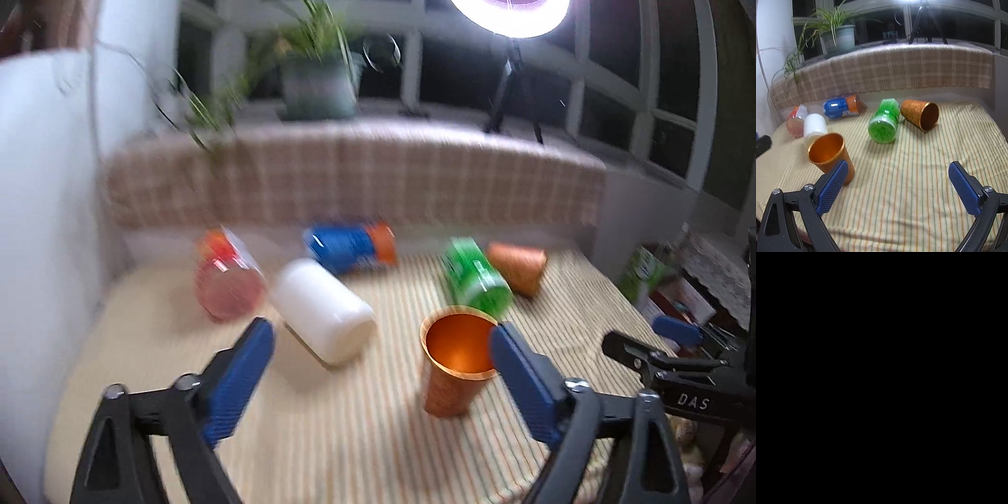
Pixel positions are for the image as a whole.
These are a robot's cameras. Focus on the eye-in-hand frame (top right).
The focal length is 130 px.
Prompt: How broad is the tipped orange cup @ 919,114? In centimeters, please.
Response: 6.4 cm

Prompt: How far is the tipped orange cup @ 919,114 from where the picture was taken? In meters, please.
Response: 0.286 m

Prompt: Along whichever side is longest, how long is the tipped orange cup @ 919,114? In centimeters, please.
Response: 9.8 cm

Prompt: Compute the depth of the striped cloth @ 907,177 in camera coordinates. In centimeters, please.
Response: 22.6 cm

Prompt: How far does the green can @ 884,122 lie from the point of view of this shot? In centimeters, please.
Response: 27.0 cm

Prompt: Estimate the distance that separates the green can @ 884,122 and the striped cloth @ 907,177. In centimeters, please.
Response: 11.9 cm

